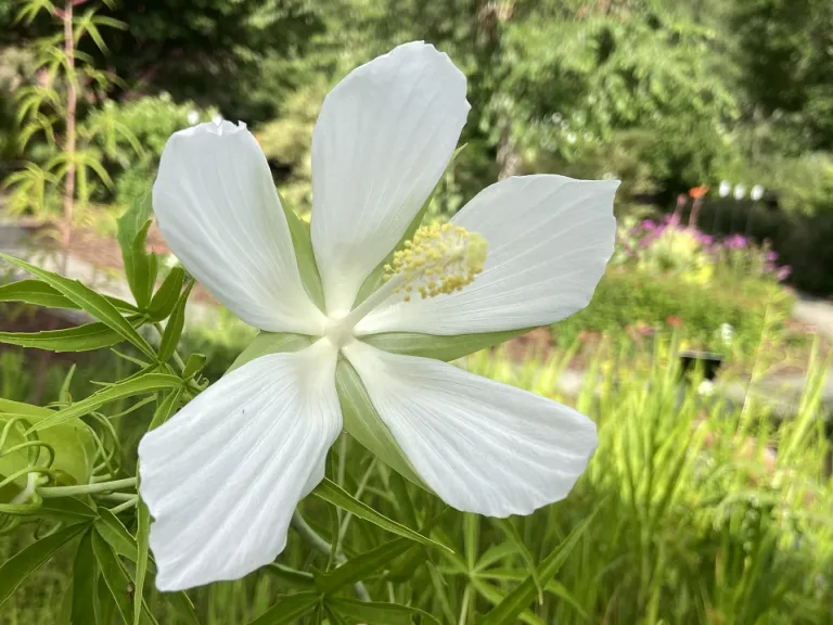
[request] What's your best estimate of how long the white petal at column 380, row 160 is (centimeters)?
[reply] 7 cm
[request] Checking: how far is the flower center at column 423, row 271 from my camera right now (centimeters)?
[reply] 29 cm
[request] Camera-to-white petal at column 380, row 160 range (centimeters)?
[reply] 28 cm
